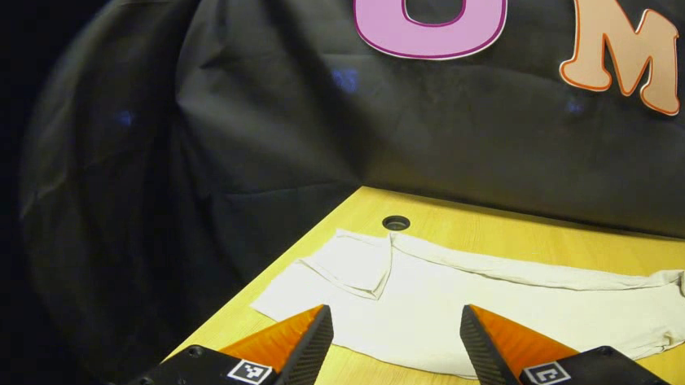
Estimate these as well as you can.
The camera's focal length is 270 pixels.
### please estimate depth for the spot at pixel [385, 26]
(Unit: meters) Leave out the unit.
0.369

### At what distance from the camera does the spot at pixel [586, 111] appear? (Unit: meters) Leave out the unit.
0.274

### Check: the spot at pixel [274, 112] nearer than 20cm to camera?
no

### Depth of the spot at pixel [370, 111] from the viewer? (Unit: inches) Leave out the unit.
19.2

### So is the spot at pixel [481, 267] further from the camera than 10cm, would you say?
yes

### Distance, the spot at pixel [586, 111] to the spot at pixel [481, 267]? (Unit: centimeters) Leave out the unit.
35.9

